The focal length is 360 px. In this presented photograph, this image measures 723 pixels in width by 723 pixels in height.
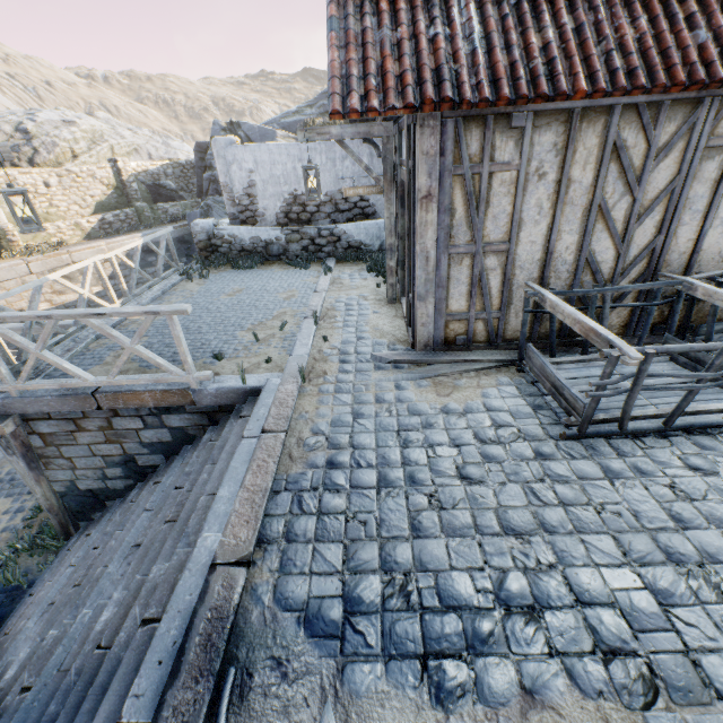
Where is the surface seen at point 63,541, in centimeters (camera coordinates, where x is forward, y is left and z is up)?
(661, 545, -330)

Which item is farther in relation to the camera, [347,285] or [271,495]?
[347,285]

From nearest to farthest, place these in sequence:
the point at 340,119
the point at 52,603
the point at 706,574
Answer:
the point at 706,574 → the point at 340,119 → the point at 52,603

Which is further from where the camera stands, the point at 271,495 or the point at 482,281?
the point at 482,281

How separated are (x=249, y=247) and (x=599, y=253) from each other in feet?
29.7

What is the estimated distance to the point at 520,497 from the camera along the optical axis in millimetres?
3037

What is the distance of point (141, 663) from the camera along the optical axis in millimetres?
2330

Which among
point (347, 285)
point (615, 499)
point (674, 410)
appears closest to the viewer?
point (615, 499)

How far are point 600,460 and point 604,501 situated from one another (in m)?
0.49

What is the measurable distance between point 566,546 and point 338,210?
31.6ft

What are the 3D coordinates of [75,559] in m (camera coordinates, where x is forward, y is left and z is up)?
(5.19, 4.11, -2.85)

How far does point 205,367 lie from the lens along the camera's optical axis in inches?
211

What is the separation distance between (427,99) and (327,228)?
670 centimetres

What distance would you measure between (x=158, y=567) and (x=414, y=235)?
4413mm

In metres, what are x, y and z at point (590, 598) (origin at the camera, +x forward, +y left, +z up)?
(2.34, -1.48, -1.53)

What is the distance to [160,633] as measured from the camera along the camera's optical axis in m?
2.31

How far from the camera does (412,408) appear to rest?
418cm

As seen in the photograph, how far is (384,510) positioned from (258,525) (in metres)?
1.03

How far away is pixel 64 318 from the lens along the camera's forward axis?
436 cm

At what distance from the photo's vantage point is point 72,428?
536 centimetres

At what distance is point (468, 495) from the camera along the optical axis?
3092 millimetres

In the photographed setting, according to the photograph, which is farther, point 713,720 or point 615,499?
point 615,499

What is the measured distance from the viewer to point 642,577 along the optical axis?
7.96 ft
